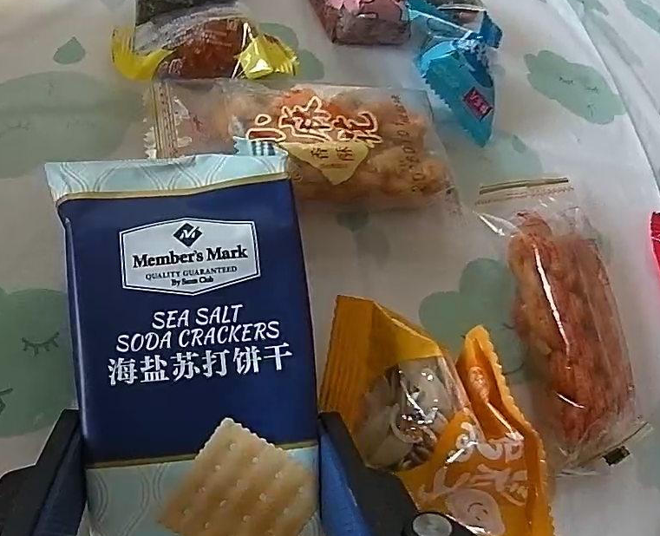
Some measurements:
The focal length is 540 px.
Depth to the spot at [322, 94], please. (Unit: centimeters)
16.5
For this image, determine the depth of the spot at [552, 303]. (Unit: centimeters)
15.9
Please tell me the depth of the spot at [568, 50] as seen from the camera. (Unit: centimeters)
26.3
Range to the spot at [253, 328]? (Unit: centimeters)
11.6
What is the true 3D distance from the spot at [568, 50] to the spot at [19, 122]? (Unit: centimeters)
27.4
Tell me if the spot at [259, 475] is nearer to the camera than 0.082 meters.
no
